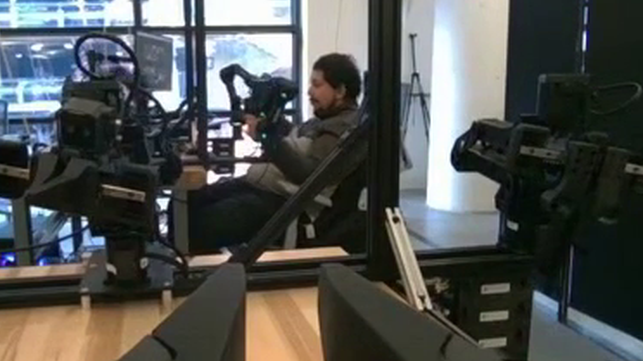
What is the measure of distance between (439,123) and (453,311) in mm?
3669

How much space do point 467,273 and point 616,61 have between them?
2073 millimetres

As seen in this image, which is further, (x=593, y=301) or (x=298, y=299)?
(x=593, y=301)

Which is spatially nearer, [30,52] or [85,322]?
[85,322]

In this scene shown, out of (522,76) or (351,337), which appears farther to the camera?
(522,76)

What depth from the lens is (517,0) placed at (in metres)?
3.05

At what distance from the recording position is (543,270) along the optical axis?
0.92 meters

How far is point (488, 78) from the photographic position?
425.8 centimetres

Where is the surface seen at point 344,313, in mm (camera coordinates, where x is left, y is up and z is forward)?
(-3, -21, 89)

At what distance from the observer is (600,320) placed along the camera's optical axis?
2819 millimetres

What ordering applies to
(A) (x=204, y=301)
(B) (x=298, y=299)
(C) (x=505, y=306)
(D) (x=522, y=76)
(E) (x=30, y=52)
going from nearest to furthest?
(A) (x=204, y=301)
(B) (x=298, y=299)
(C) (x=505, y=306)
(D) (x=522, y=76)
(E) (x=30, y=52)

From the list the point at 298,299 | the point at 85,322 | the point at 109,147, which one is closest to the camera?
the point at 109,147

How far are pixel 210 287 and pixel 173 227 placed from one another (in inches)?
84.75

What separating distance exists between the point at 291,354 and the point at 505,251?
449 mm

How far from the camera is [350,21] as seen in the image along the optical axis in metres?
4.44

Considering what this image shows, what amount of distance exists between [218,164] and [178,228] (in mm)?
322

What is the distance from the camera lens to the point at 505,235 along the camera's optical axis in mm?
927

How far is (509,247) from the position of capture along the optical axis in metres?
0.91

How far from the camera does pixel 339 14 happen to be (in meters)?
4.41

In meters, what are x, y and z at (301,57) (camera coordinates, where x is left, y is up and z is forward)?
(0.172, 0.950, 4.401)

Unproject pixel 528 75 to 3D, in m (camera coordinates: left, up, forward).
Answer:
(-1.007, 0.522, 2.985)

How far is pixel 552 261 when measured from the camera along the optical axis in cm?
90.0

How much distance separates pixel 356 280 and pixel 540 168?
31.77 inches
